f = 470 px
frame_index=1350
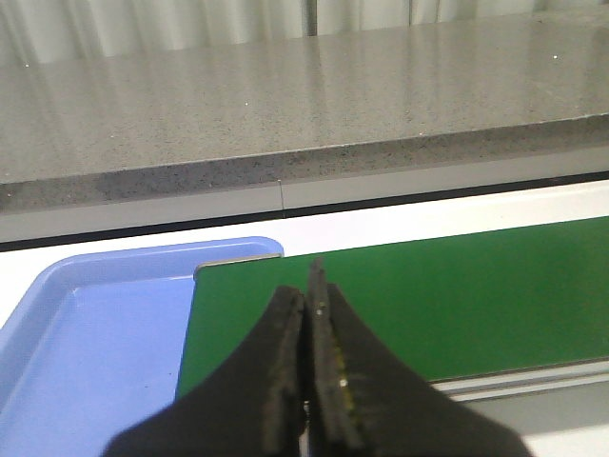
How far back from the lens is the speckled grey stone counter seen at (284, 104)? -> ~71.6 centimeters
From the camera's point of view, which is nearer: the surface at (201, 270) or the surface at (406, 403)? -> The surface at (406, 403)
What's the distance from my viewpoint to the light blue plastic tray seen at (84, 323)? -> ~47.1 centimeters
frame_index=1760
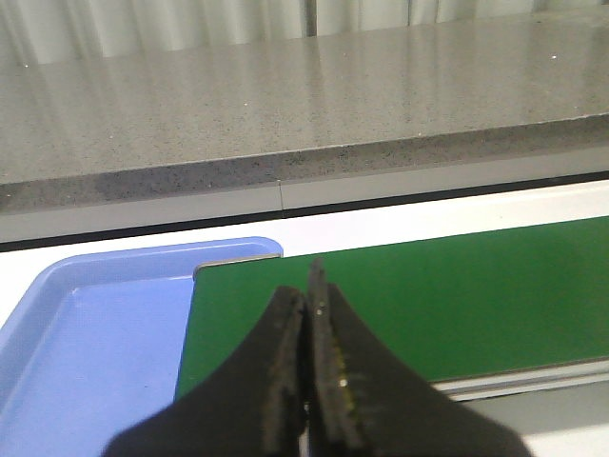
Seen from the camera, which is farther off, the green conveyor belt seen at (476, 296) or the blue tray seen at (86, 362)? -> The blue tray
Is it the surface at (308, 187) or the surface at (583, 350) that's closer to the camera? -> The surface at (583, 350)
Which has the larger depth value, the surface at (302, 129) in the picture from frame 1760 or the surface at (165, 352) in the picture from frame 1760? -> The surface at (302, 129) in the picture from frame 1760
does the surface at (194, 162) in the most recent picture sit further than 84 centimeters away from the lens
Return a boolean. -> False
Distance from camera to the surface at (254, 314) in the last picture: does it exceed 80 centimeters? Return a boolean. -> False
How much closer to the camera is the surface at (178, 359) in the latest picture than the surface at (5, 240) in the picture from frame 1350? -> 18.5 centimeters
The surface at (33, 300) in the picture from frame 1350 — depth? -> ~46.6 centimeters
